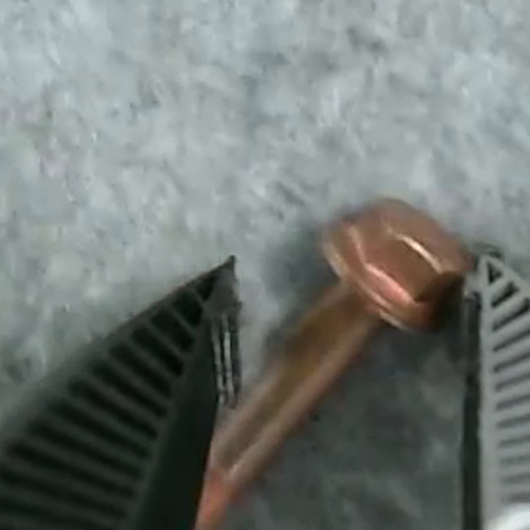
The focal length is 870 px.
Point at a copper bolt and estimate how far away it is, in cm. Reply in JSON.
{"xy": [393, 258], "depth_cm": 10.2}
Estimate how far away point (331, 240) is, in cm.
10.9
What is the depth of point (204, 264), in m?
0.121
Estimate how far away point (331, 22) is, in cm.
11.3
